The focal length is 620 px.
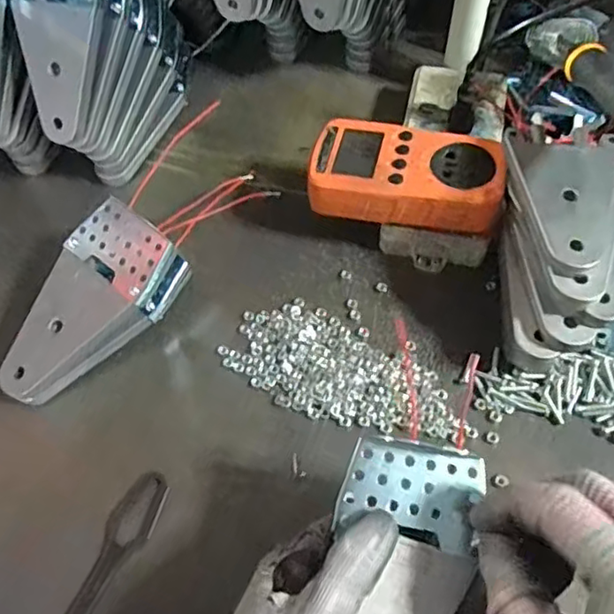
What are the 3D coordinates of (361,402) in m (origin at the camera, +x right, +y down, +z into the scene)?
(0.034, 0.060, 0.390)

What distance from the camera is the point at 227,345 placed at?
41.9cm

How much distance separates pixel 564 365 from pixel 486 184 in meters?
0.126

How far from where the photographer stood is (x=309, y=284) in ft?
1.453

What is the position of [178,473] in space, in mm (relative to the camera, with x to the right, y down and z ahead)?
(-78, 101, 378)

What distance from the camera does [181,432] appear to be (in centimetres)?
39.3

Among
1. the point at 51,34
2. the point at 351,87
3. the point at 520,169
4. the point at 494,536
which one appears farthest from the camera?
the point at 351,87

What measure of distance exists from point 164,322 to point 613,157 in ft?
1.010

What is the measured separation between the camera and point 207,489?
37.3cm

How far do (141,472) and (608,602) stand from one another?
263 millimetres

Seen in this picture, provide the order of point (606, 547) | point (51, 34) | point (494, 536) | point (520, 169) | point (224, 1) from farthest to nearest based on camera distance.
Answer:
point (224, 1), point (51, 34), point (520, 169), point (494, 536), point (606, 547)

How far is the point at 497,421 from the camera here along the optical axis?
0.383 meters

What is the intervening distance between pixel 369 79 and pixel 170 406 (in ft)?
1.132

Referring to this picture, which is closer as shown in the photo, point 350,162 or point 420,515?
point 420,515

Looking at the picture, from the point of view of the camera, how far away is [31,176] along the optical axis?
50.9 centimetres

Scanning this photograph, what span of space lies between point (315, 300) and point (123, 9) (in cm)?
23.9

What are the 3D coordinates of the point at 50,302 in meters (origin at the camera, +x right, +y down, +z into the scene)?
(-0.164, -0.003, 0.398)

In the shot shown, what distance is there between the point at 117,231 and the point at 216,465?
16.0cm

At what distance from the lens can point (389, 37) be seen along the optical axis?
22.06 inches

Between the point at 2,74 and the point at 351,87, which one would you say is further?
the point at 351,87

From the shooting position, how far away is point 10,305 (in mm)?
443

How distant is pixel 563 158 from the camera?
14.88 inches

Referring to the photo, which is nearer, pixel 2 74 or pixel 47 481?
pixel 47 481
